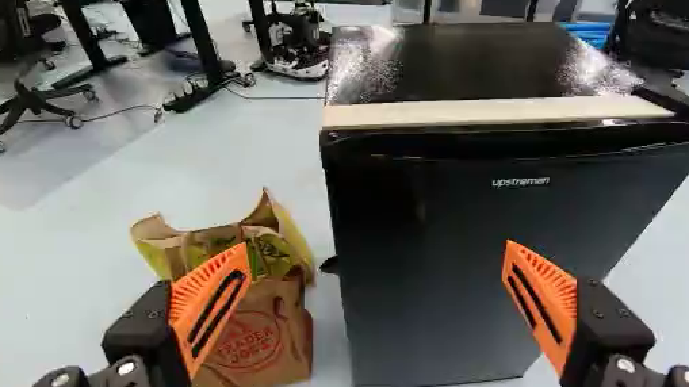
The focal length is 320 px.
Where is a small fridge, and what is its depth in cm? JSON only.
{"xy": [473, 137], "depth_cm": 36.0}
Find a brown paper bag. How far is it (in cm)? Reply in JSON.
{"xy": [261, 351], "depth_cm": 77.9}
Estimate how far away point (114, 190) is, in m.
1.435
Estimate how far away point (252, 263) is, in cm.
92.9
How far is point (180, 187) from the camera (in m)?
1.441
